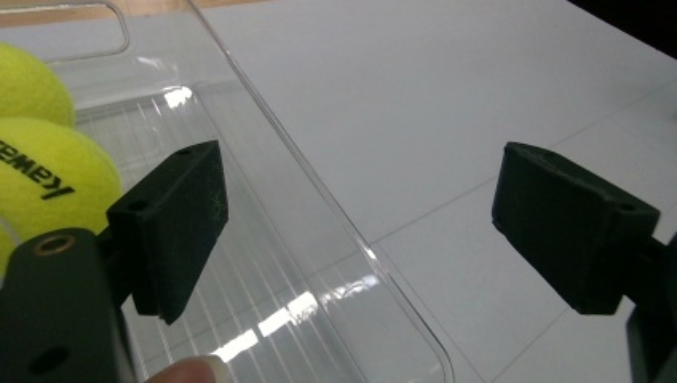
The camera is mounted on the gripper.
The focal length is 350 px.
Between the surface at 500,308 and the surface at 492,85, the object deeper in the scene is the surface at 492,85.
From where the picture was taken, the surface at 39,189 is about 12.4 cm away.
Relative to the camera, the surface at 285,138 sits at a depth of 14.1 cm.
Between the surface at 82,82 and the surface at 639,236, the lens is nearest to the surface at 639,236.
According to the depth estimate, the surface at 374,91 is 30.1 cm from the camera.
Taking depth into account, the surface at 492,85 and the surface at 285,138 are 28.3 cm apart.
